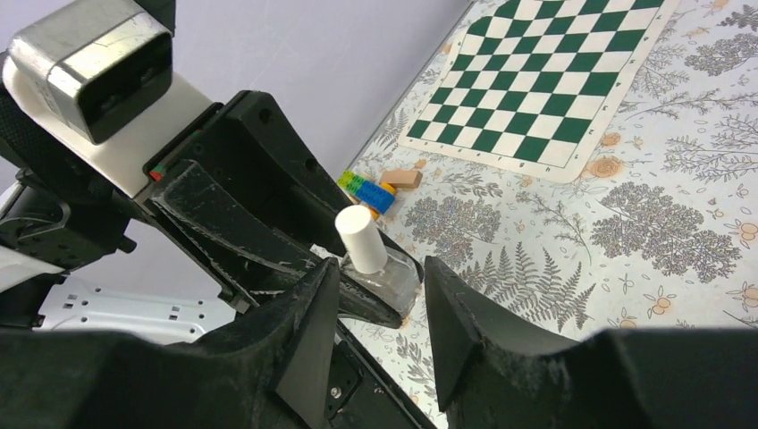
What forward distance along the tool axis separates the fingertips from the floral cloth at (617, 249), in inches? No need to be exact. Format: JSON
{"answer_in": 6}
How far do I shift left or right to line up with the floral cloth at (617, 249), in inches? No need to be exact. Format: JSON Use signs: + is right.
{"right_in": 9}
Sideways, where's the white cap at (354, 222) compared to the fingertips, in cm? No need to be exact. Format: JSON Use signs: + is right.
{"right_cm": -1}
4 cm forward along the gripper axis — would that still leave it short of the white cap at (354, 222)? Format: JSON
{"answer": false}
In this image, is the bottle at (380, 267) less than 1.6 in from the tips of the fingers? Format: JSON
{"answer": true}
